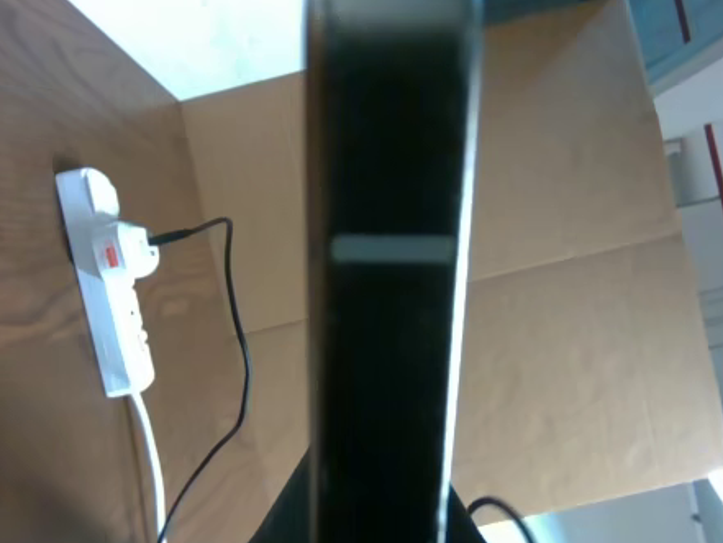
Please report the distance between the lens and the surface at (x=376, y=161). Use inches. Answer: Looks like 1.8 inches.
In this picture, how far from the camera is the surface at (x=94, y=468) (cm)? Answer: 43.2 centimeters.
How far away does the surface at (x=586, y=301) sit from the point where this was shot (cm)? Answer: The depth is 88.5 centimeters.
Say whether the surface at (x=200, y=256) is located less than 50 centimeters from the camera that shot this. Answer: No.
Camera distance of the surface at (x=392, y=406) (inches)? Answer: Depth: 2.0 inches.
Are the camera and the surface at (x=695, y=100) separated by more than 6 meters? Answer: No.
